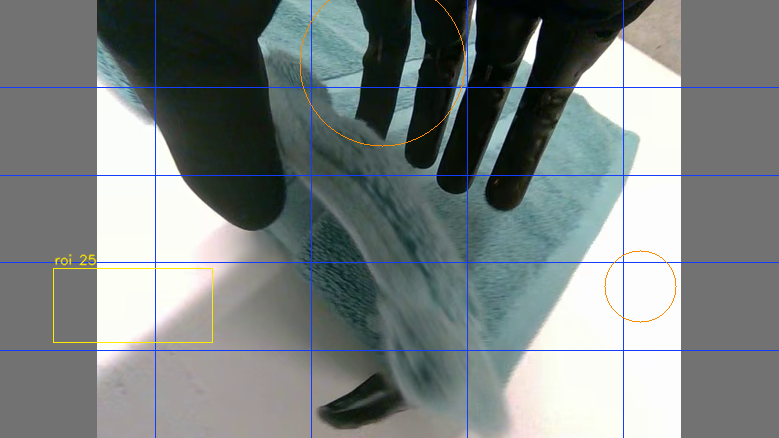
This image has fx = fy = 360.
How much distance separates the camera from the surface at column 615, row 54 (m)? 0.558 m.
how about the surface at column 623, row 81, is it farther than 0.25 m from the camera Yes.
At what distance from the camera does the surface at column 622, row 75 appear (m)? 0.513 m.
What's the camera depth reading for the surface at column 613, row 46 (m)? 0.578 m.
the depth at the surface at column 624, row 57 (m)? 0.563 m.
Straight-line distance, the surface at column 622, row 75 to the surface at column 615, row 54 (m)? 0.071 m.
